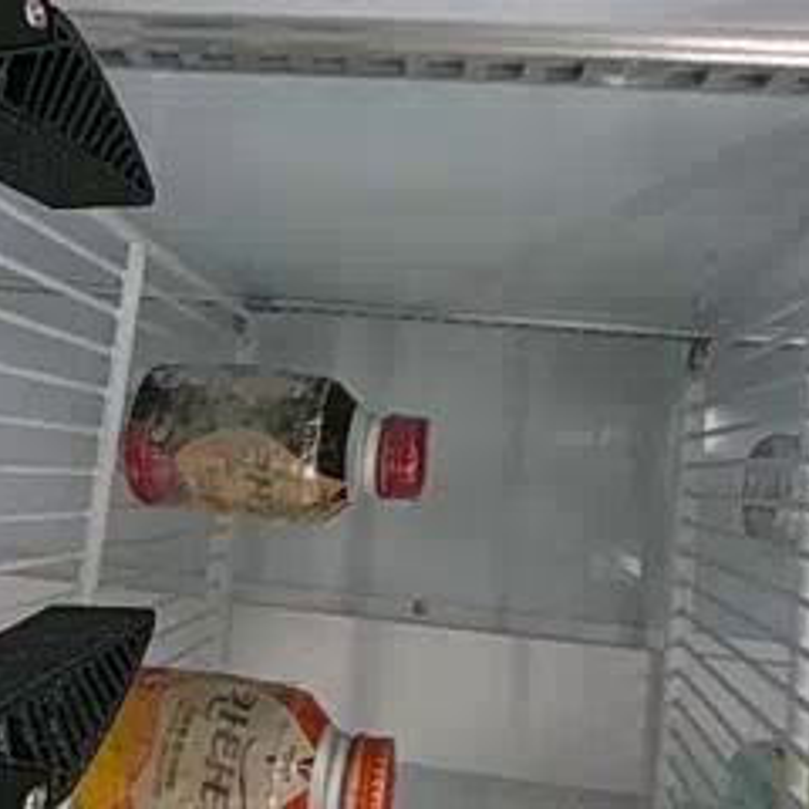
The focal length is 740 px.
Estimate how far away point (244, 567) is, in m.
0.480
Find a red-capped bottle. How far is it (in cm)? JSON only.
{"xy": [251, 439], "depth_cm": 30.4}
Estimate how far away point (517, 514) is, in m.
0.466
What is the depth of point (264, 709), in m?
0.307
